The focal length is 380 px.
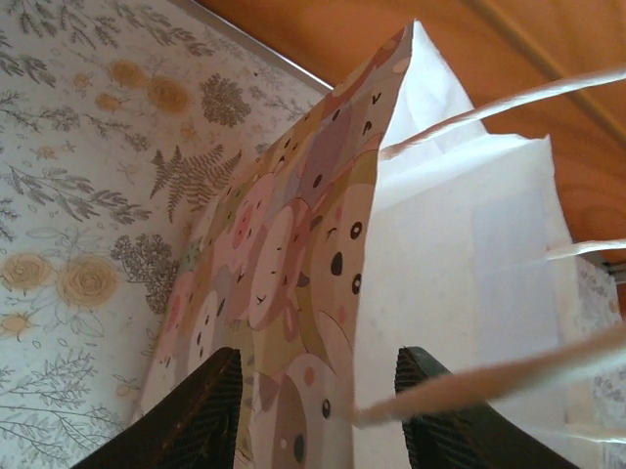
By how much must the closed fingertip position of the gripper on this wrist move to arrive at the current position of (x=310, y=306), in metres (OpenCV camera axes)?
(-0.003, -0.013, 0.011)

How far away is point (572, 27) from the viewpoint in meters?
0.419

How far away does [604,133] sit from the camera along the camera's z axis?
0.546m

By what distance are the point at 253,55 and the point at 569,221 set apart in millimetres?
692

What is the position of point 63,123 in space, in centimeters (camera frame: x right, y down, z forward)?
(-21.1, -9.3, 31.8)

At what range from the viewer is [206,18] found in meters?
0.435

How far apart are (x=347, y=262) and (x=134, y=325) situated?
10.53 inches

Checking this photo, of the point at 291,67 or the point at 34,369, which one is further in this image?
the point at 291,67

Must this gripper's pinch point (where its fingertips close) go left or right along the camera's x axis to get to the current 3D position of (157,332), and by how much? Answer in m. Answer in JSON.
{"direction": "left", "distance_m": 0.130}

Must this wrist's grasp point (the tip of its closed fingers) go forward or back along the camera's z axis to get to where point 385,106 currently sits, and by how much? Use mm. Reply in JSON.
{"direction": "forward", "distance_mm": 27}

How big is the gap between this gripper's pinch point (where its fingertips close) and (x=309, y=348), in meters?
0.006

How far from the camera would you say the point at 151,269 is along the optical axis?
1.068 feet

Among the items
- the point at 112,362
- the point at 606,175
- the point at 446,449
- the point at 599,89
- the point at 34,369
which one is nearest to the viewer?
the point at 446,449

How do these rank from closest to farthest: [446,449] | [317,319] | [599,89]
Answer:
[446,449]
[317,319]
[599,89]

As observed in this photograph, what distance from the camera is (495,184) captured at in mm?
193

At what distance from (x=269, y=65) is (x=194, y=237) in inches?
9.89

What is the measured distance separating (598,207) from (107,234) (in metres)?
0.807

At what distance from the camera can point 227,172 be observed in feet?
1.279

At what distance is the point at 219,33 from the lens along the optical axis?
43.2 cm

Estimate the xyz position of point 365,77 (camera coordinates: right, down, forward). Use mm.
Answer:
(21, -62, 152)

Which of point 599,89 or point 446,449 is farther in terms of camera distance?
point 599,89

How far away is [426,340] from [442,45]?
38.9 cm

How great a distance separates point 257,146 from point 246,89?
0.230ft

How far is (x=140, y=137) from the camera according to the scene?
35.1 centimetres

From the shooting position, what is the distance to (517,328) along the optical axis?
0.580ft

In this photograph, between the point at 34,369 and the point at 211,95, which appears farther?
the point at 211,95

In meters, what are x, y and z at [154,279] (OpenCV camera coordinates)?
(-0.136, 0.040, 0.325)
